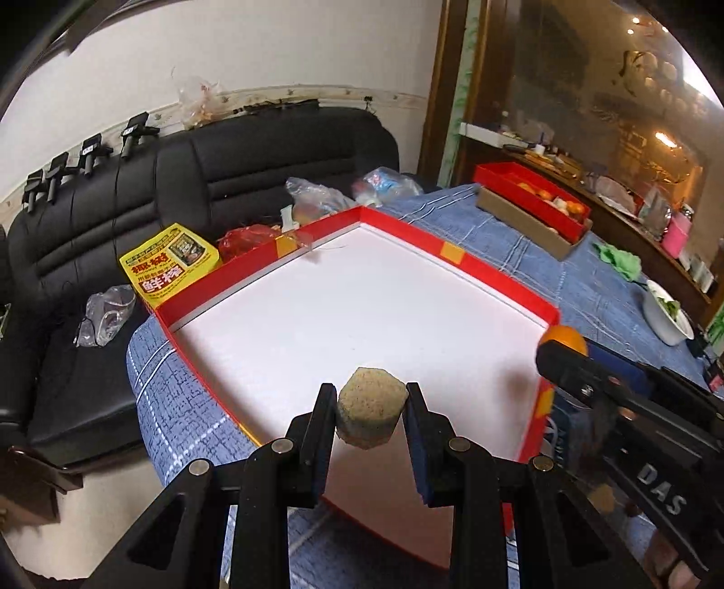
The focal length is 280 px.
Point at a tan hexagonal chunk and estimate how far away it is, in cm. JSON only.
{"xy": [373, 397], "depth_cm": 10.4}
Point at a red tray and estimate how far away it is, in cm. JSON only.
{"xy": [488, 176], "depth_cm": 44.0}
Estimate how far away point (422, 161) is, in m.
1.285
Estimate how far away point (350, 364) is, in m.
0.192
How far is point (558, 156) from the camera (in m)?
0.769
